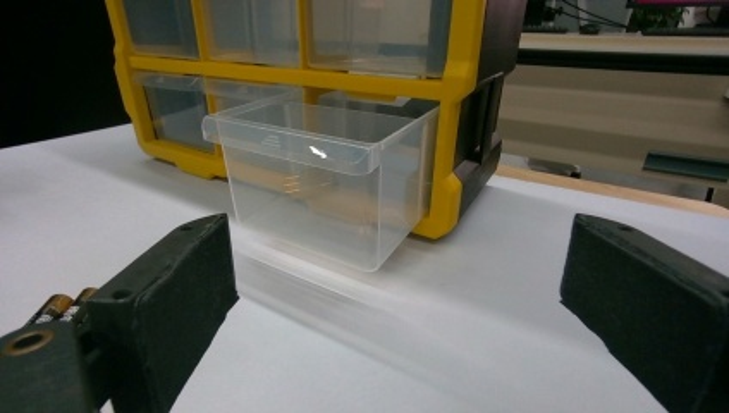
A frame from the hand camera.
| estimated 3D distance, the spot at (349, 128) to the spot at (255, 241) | 4.5 inches |
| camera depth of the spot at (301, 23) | 11.1 inches |
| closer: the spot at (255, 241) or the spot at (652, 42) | the spot at (255, 241) |
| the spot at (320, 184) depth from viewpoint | 8.4 inches |
